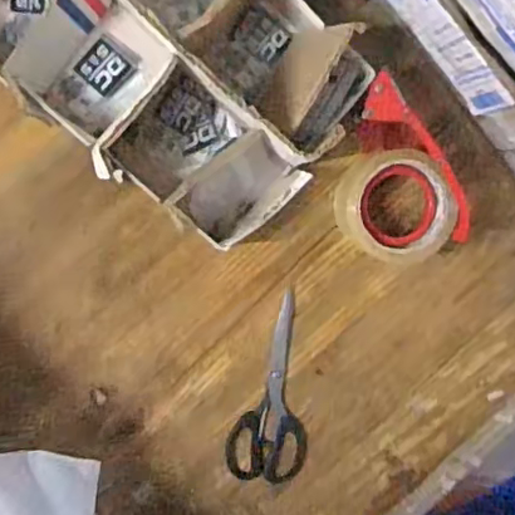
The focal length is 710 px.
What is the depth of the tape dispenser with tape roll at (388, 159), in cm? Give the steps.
Edge pixels: (386, 71), (387, 262)
Physical size across the line of sight ≈ 17.5 cm
Size in pixels = sqrt((387 - 386)^2 + (262 - 71)^2) = 191 px
Distance = focal length * physical size / size in pixels = 710 * 17.5 / 191 = 65.1 cm
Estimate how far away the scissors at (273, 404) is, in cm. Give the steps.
Edge pixels: (294, 292), (226, 465)
Physical size across the line of sight ≈ 17.9 cm
Size in pixels = sqrt((294 - 226)^2 + (465 - 292)^2) = 186 px
Distance = focal length * physical size / size in pixels = 710 * 17.9 / 186 = 68.3 cm
